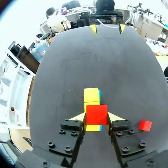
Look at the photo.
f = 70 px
Looking through the camera, the spot at (42, 129) is about twenty-three centimetres away.
The red cube near (96, 114) and the spot at (91, 26) sit about twenty-six centimetres from each other.
The camera is separated from the red cube near (96, 114) by ten centimetres.
The camera sees the spot at (75, 52) at a depth of thirty-five centimetres.
In camera coordinates, the spot at (99, 141) has a depth of eighteen centimetres.
The distance between the lens and the spot at (37, 111) is twenty-seven centimetres.
The scene depth at the spot at (140, 61) is twenty-five centimetres.
Measured in 3D, the distance from the spot at (37, 111) to the spot at (42, 129) is eight centimetres.
